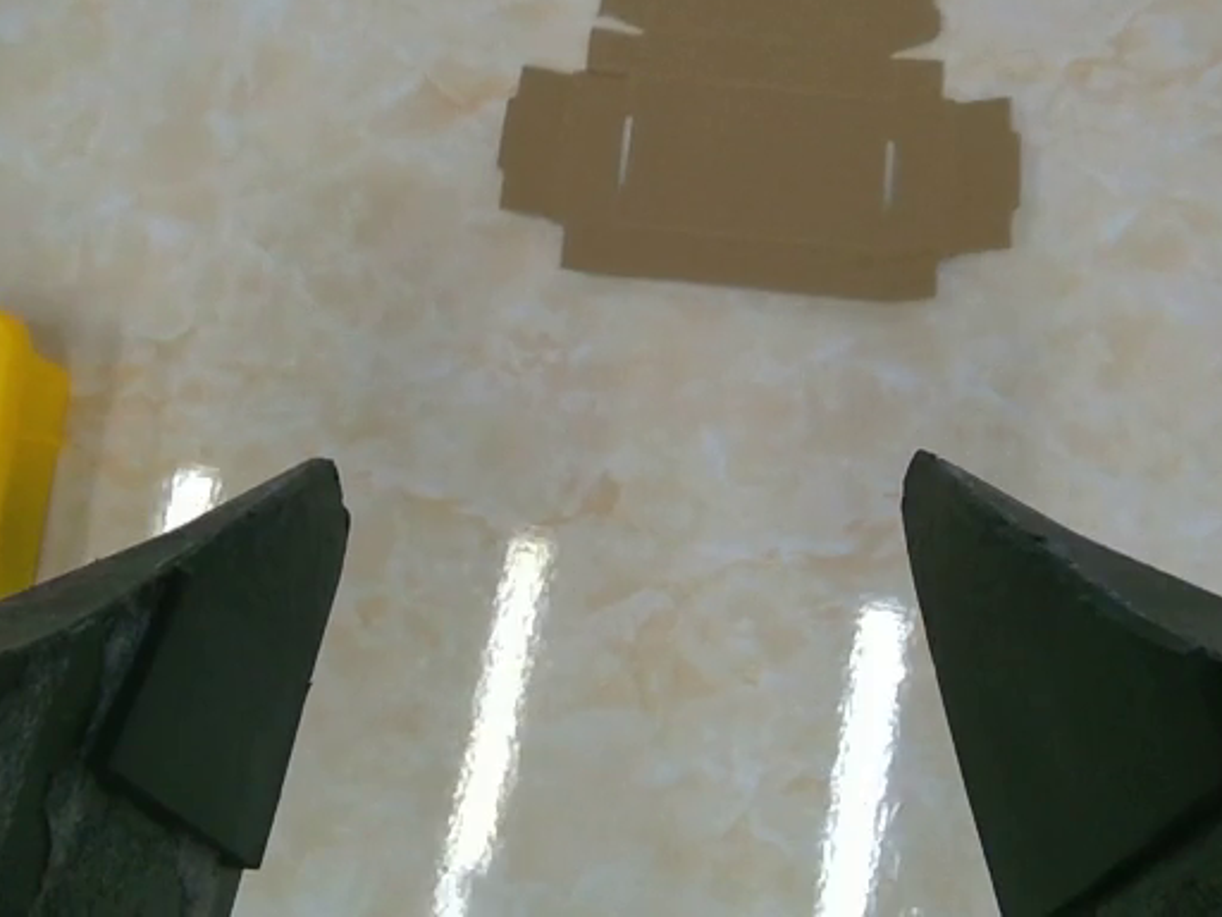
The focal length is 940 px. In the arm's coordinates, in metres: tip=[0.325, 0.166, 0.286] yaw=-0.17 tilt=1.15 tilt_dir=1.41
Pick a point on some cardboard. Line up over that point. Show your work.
Cardboard: pixel (741, 139)
Spot straight below the gripper: (651, 564)
Error right in the picture ≈ 0.043 m
Error up in the picture ≈ 0.198 m
Picture right, in the arm's axes = (cos(yaw), sin(yaw)) = (cos(-0.17), sin(-0.17)) = (0.986, -0.169)
Picture up, in the arm's axes = (-sin(yaw), cos(yaw)) = (0.169, 0.986)
Move = error right × picture right + error up × picture up = 0.043 × (0.986, -0.169) + 0.198 × (0.169, 0.986) = (0.076, 0.188) m
Target = tip + move = (0.325, 0.166) + (0.076, 0.188) = (0.401, 0.354) m
Length of the move = √(0.076² + 0.188²) = 0.203 m
Already lined up (within 0.02 m)? 0.203 ≥ 0.02, so no
